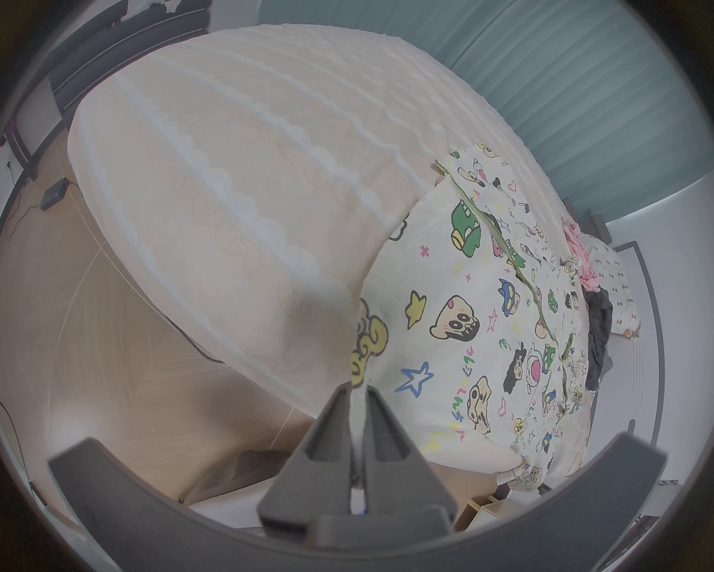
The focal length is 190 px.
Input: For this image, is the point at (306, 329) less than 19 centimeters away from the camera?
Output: Yes.
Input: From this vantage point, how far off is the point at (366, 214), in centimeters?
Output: 14
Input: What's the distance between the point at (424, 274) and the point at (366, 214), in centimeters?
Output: 6
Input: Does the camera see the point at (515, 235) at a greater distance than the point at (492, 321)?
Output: Yes.
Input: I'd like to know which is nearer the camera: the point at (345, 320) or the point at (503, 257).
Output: point at (345, 320)
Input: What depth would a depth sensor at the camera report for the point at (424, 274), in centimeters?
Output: 13
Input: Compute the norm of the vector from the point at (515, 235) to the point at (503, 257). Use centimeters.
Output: 9
